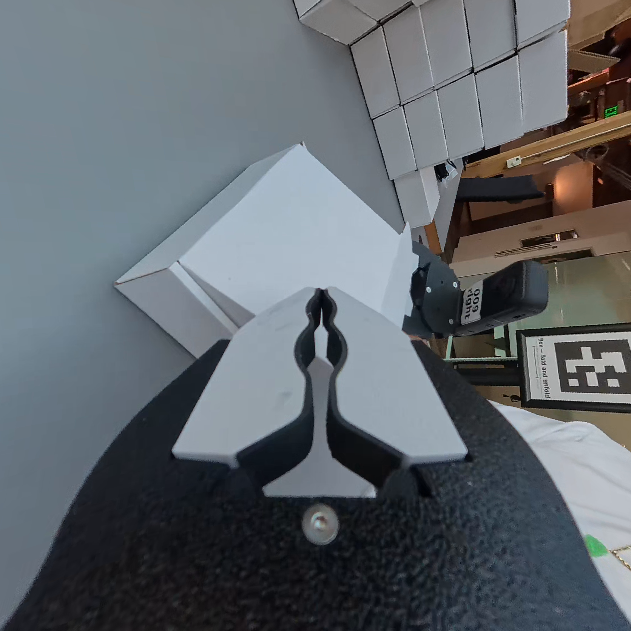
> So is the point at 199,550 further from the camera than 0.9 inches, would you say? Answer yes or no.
Yes
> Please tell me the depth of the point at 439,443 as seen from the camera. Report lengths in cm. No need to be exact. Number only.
6
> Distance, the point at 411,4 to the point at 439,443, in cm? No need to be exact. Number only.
60
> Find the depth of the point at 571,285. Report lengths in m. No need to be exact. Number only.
3.76
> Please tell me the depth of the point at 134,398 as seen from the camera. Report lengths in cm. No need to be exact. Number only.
16
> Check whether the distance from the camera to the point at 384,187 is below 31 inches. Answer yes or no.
Yes
